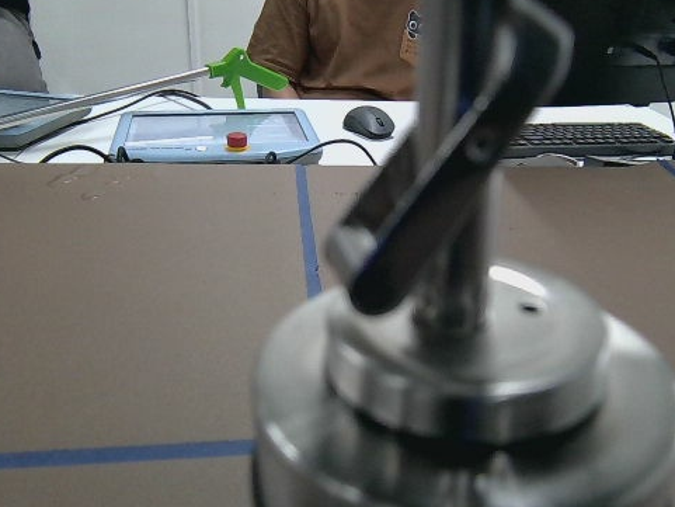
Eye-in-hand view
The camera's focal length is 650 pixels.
Q: I'm trying to tell which is farther from the camera, the surface at (619, 25) or the surface at (18, 195).
A. the surface at (619, 25) B. the surface at (18, 195)
A: A. the surface at (619, 25)
Q: Guess how far the surface at (397, 129) is from the lens.
A. 65.0cm B. 115.3cm
A: B. 115.3cm
Q: what is distance of the surface at (473, 318) to the camera
A. 17.1cm B. 26.2cm
A: A. 17.1cm
